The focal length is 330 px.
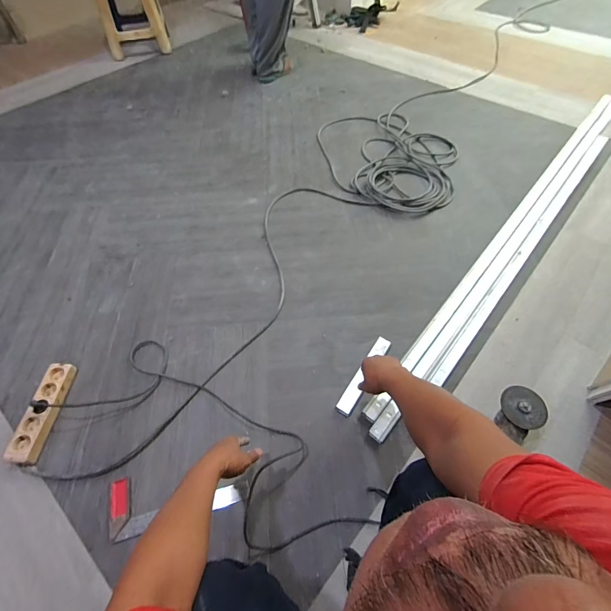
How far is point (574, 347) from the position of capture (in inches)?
38.18

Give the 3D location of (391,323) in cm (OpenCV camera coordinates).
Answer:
(26.3, 5.4, 102.6)

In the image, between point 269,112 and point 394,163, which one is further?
point 269,112

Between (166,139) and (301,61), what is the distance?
3.781 ft

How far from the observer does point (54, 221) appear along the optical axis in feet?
4.613

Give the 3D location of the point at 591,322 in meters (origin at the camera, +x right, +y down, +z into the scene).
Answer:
(0.871, 0.052, 1.018)

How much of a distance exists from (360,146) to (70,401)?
1527 millimetres

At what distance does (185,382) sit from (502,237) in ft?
3.860

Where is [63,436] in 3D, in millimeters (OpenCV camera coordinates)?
(-626, 338, 864)

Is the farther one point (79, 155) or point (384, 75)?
point (384, 75)

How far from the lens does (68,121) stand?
191.0 centimetres

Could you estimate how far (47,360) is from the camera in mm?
1001

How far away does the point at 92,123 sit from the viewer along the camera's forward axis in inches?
73.63

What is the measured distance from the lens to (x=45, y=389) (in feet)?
2.990

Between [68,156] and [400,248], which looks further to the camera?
[68,156]

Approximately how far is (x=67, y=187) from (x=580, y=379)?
2106 mm

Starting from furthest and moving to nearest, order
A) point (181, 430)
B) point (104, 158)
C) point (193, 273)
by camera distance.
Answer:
point (104, 158)
point (193, 273)
point (181, 430)

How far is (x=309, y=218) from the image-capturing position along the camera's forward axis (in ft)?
4.316

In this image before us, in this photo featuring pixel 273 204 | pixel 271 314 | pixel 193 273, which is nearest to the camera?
pixel 271 314

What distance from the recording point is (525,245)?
3.866 ft

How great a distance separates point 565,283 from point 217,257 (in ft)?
3.911

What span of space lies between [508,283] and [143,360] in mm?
1158

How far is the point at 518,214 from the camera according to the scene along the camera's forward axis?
1.285 metres
